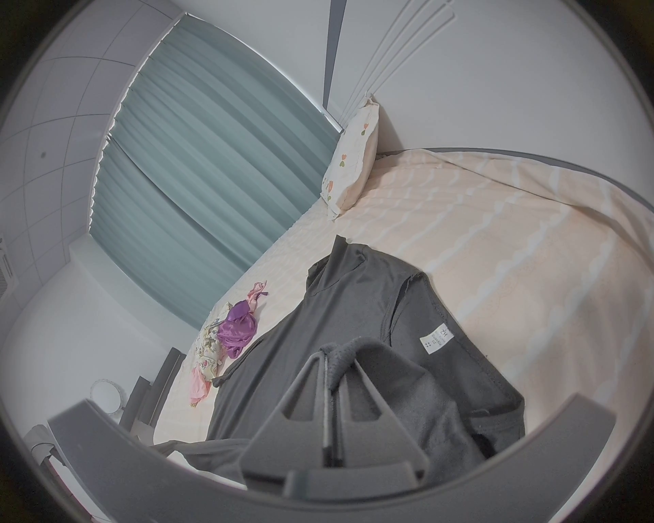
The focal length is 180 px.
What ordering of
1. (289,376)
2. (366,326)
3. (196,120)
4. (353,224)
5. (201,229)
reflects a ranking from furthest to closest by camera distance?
(201,229), (196,120), (353,224), (289,376), (366,326)

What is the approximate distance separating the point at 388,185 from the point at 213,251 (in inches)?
70.34

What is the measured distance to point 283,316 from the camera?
424 mm

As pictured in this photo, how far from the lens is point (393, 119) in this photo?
418mm

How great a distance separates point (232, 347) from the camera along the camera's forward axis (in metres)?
0.468

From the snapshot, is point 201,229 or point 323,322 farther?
point 201,229

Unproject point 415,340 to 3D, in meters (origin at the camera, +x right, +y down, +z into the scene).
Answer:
(0.095, 0.084, 0.165)

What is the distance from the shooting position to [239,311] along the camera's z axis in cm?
52.0

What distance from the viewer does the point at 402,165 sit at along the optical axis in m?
0.506

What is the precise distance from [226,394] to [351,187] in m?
0.696

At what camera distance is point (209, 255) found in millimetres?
1665

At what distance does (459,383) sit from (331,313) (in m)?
0.218

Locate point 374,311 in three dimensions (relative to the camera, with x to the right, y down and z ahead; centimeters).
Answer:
(6.8, 6.9, 23.6)

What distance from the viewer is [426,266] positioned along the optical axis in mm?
224

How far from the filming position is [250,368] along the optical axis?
1.169ft

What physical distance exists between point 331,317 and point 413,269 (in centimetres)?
15.4

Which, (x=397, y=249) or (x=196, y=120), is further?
(x=196, y=120)

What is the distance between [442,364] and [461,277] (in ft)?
0.334

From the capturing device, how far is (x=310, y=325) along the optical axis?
0.315m

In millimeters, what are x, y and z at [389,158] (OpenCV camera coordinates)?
(245, -394, 597)

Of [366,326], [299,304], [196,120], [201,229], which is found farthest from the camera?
[201,229]

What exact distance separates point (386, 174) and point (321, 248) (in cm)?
33.7

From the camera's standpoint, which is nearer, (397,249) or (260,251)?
(397,249)
